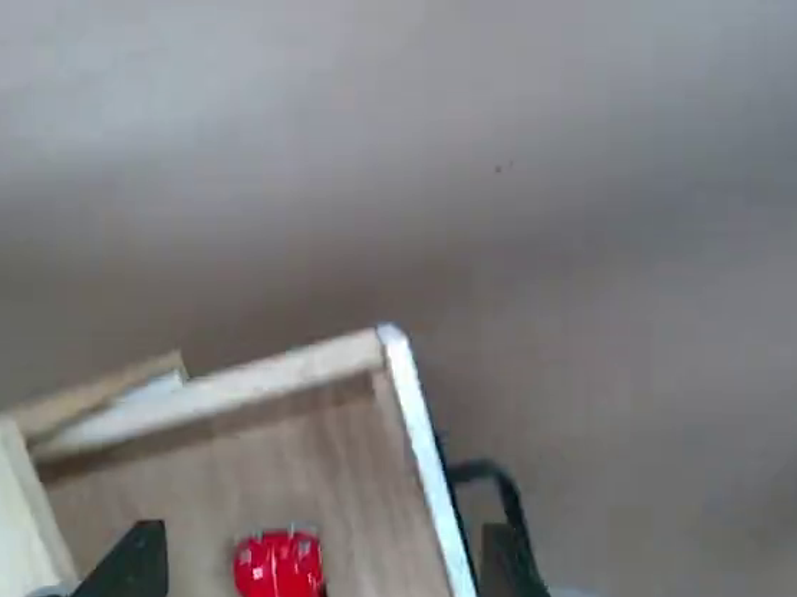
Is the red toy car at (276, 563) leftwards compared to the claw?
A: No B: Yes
B
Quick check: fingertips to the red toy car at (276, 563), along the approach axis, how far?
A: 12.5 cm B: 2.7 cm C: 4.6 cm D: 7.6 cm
A
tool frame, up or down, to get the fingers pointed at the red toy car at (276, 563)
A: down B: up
A
